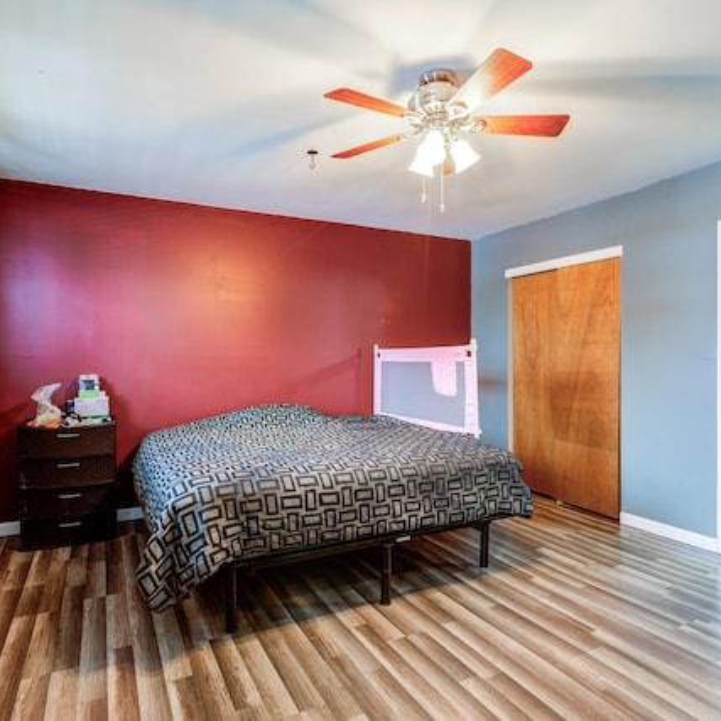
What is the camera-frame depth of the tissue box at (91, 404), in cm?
334.7
